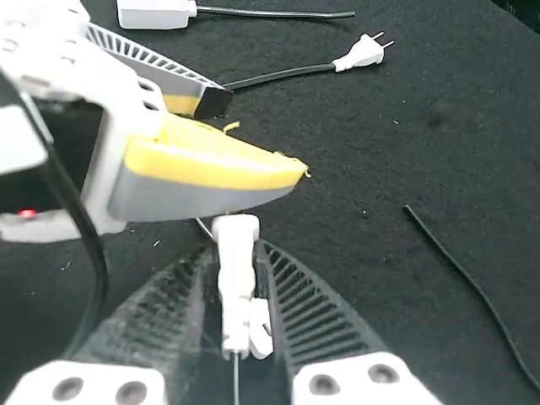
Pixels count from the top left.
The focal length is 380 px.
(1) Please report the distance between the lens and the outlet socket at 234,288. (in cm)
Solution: about 11.5 centimetres
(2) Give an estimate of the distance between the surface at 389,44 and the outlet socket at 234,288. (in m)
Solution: about 0.276 metres
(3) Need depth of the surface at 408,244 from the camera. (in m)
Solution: about 0.235 metres
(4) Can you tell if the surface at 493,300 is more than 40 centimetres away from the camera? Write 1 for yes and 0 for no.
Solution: 0
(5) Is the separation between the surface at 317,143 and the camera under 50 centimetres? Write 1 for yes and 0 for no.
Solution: 1
